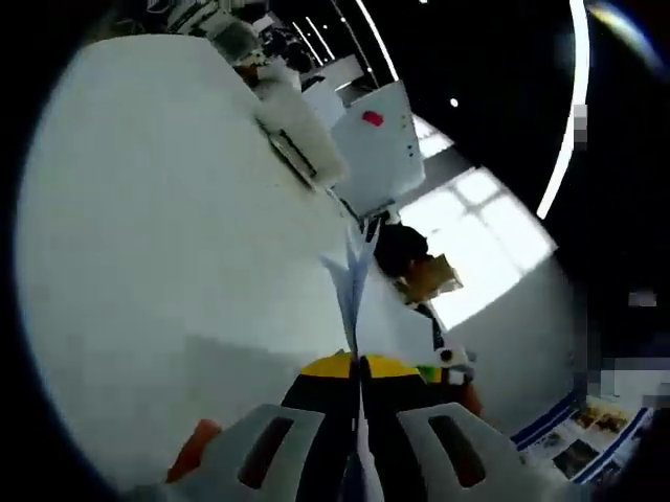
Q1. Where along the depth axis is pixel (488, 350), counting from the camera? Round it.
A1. Approximately 1.87m

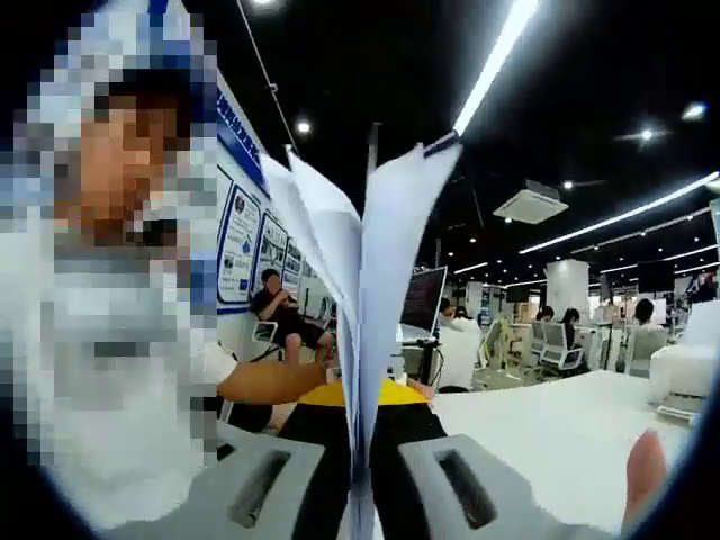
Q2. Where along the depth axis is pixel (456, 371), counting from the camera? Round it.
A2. Approximately 1.89m

